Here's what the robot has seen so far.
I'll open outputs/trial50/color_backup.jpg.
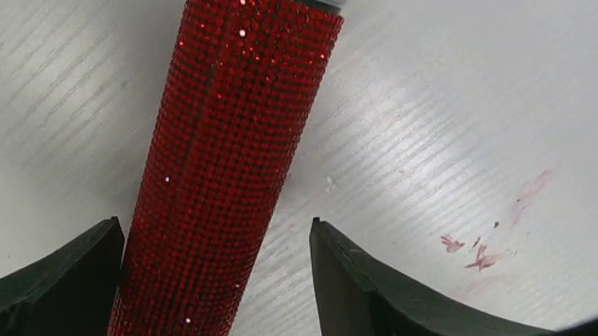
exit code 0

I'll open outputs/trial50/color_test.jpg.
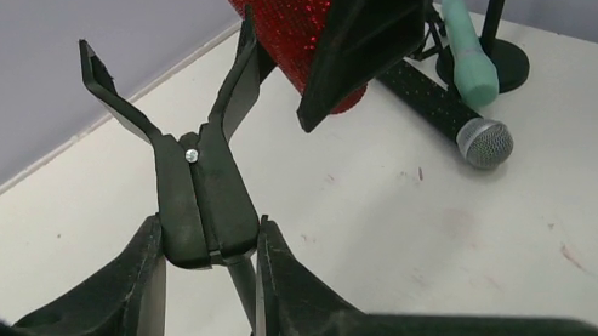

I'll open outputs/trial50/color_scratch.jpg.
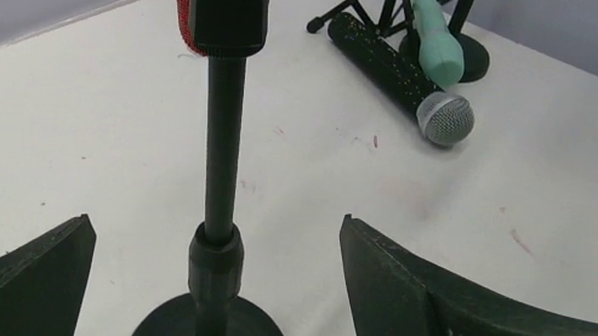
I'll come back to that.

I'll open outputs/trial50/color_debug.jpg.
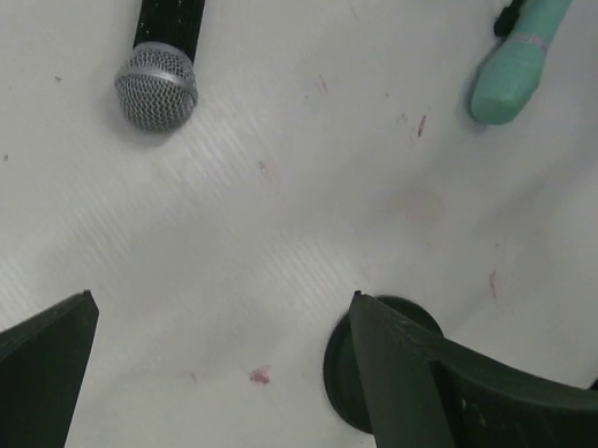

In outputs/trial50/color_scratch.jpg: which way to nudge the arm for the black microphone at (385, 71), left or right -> right
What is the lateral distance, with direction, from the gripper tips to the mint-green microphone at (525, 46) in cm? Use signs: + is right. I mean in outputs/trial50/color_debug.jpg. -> +23.8
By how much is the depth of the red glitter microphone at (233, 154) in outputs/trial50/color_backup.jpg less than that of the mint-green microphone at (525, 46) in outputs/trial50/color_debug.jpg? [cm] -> 25.2
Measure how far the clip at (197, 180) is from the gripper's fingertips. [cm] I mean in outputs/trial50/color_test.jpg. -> 2.1
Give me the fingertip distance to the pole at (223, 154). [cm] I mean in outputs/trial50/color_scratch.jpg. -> 2.6
